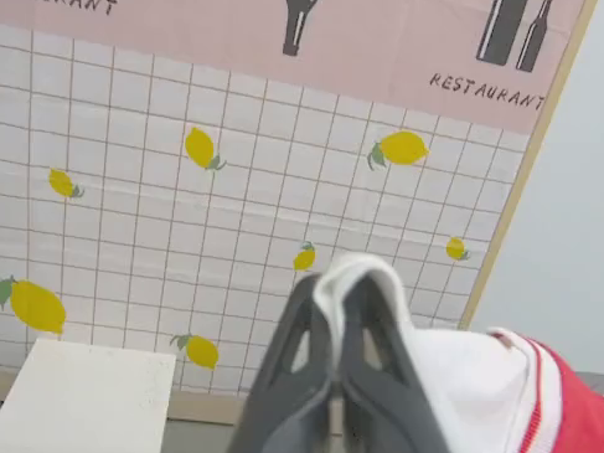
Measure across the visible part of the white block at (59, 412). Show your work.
True span ≈ 22.3 cm
Endpoints: (2, 405), (165, 426)
Span in pixels = √((165 − 2)² + (426 − 405)²) = 164 px
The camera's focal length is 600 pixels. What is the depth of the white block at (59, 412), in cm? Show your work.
Depth = focal length × true span ÷ span in pixels = 600 × 22.3 ÷ 164 = 81.6 cm
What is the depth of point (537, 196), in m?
1.14
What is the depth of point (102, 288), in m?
0.92
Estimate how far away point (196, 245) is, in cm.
90.8
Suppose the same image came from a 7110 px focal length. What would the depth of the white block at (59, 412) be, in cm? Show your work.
Depth = focal length × true span ÷ span in pixels = 7110 × 22.3 ÷ 164 = 966.8 cm
